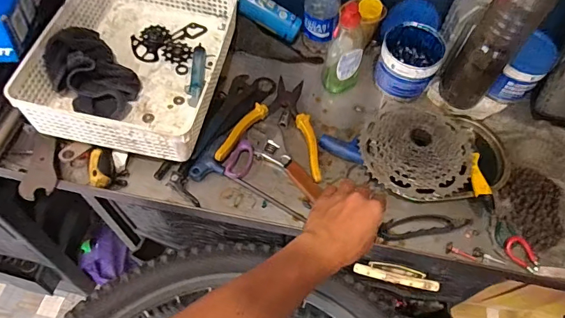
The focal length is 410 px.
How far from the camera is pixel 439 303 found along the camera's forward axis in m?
0.775

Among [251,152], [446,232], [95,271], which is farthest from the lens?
[95,271]

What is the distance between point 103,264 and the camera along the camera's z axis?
1206 millimetres

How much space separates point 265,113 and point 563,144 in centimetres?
50.5

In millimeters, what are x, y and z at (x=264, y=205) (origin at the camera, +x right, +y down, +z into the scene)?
(-25, 70, 604)

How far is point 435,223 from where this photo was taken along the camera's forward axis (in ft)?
1.896

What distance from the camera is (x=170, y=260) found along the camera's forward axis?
68.4 cm

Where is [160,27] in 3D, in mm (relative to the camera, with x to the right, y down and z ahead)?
(-215, -233, 746)

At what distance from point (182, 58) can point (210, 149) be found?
183 mm

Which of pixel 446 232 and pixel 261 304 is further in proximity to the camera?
pixel 446 232

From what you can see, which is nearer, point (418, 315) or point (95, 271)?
point (418, 315)

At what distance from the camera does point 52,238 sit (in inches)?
43.38

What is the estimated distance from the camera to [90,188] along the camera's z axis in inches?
24.03

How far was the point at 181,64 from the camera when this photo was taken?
2.319 feet

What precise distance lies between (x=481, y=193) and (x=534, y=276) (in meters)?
0.135

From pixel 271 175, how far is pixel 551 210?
43.2 centimetres

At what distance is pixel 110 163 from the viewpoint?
0.630m

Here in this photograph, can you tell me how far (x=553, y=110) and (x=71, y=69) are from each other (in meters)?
0.769

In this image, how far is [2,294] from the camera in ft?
4.439

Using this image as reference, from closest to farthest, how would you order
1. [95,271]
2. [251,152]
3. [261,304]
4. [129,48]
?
[261,304], [251,152], [129,48], [95,271]

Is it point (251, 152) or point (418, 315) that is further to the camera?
point (418, 315)

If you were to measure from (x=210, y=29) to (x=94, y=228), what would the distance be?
0.783 m

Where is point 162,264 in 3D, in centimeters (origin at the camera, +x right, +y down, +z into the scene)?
(-19.8, 17.5, 68.1)
